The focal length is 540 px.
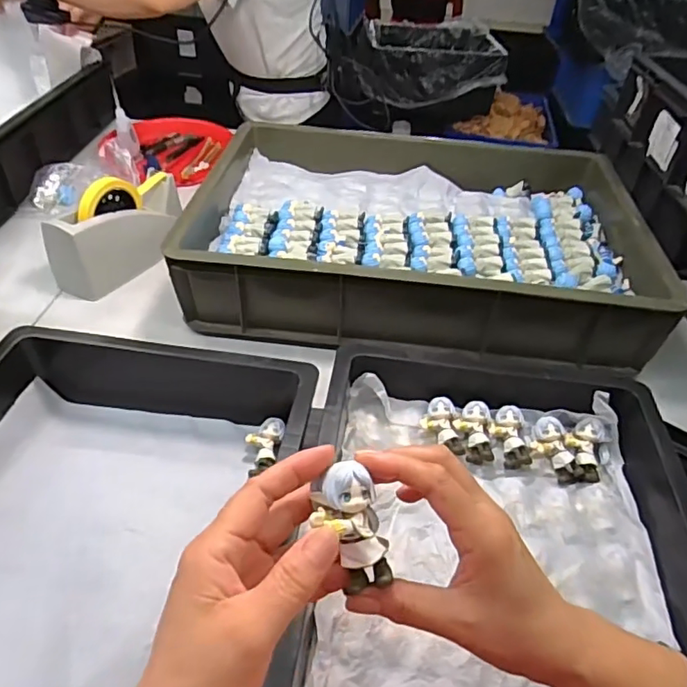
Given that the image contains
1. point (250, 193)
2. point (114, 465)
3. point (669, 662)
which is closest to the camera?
point (669, 662)

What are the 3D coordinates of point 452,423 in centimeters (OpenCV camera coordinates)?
(10.6, 7.8, 52.4)

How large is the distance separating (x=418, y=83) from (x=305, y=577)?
1.788 meters

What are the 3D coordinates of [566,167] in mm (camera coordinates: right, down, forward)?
(337, -265, 817)

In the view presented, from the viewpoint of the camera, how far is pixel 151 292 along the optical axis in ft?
2.346

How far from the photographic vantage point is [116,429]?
1.787 ft

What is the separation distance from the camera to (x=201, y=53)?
1.995 m

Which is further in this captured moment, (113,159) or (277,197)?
(113,159)

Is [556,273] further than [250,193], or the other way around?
[250,193]

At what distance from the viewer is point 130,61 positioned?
150.4 centimetres

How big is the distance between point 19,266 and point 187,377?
0.329 metres

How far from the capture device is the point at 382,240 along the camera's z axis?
70.5 centimetres

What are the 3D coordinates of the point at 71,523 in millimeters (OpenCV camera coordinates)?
(-229, 152, 456)

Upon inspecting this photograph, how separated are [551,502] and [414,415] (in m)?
0.147

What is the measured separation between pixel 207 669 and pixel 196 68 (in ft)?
7.278

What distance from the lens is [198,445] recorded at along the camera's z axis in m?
0.535

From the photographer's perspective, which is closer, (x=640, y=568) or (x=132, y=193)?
(x=640, y=568)

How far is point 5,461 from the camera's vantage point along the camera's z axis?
1.594 feet

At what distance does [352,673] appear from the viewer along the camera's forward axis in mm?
369

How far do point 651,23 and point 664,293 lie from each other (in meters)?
1.370

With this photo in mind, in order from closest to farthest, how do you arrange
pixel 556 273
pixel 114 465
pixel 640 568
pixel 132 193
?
pixel 640 568 < pixel 114 465 < pixel 556 273 < pixel 132 193

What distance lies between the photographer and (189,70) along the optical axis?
2.026m

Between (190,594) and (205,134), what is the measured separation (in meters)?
0.979
